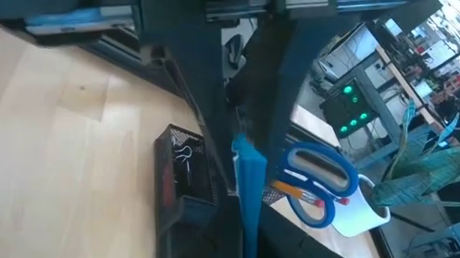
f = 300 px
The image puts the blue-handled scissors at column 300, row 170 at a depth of 0.261 m.
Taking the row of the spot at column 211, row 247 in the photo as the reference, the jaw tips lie above it.
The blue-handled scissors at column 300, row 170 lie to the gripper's right.
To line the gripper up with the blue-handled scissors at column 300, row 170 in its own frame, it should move 0.068 m to the right and 0.040 m down.
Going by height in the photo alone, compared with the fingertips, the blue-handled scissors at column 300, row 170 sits higher.
